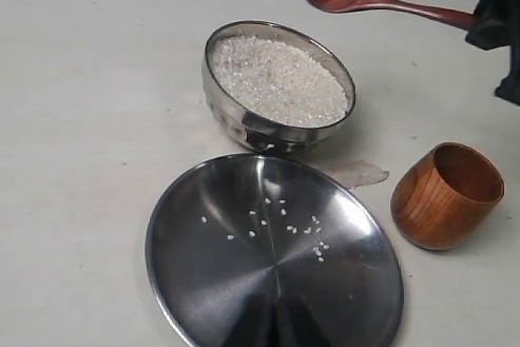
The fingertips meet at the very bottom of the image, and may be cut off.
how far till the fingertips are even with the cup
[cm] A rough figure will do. 29 centimeters.
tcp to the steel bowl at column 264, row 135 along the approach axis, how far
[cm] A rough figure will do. 31 centimeters.
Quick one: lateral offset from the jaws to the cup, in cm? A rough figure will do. 14 centimeters to the right.
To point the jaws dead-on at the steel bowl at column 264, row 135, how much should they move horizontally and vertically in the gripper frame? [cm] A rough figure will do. 1 centimeter to the left, then 3 centimeters down.
